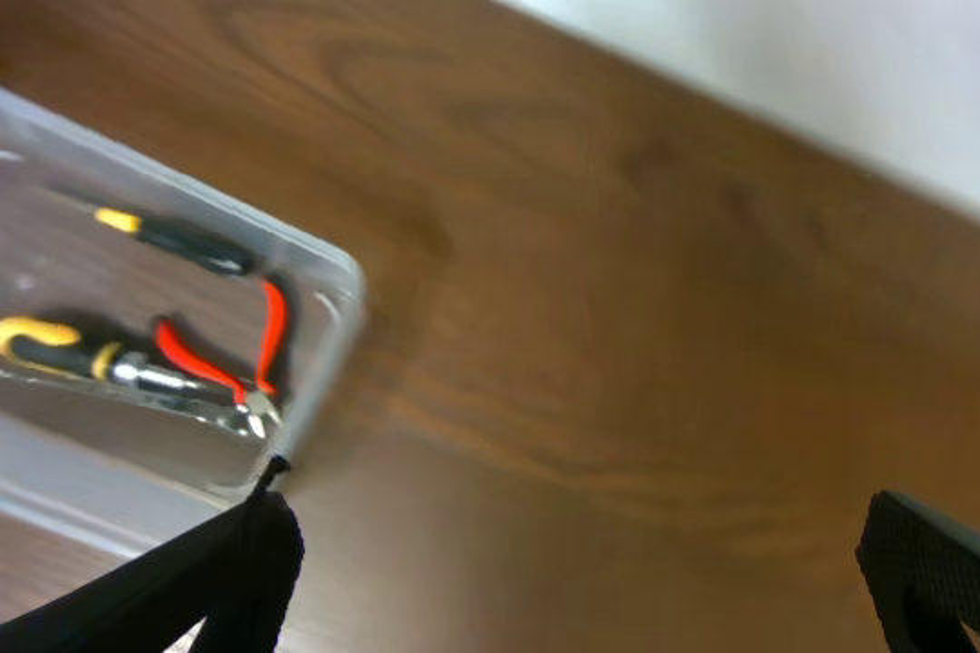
1. Do you need to move left to be aligned with the screwdriver @ (175, 236)? (yes/no)
Yes.
2. Along the approach direction, how far must the gripper still advance to reach the screwdriver @ (175, 236), in meters? Digits only.
0.307
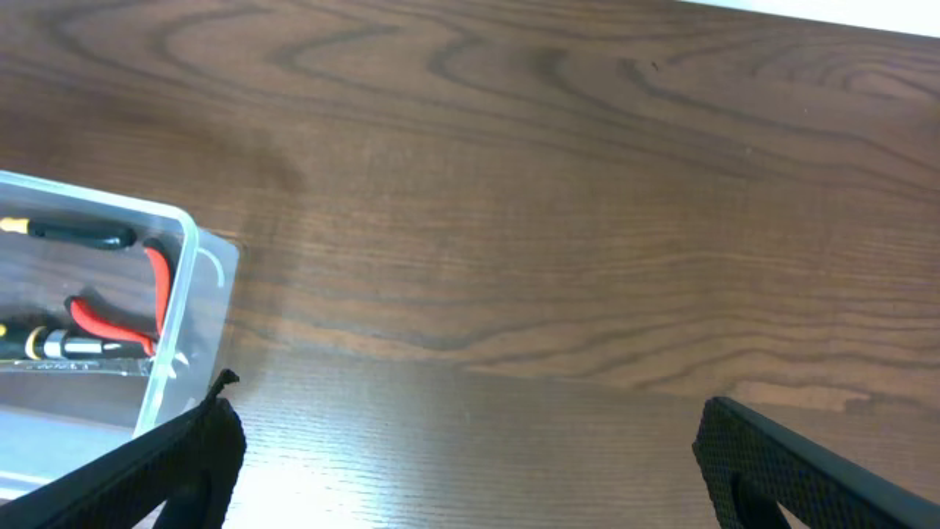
3. Do you need to move left to be aligned with the screwdriver @ (40, 343)? (yes/no)
Yes.
4. Along the approach direction, how far must the gripper still advance to reach the screwdriver @ (40, 343), in meters? Digits only.
0.219
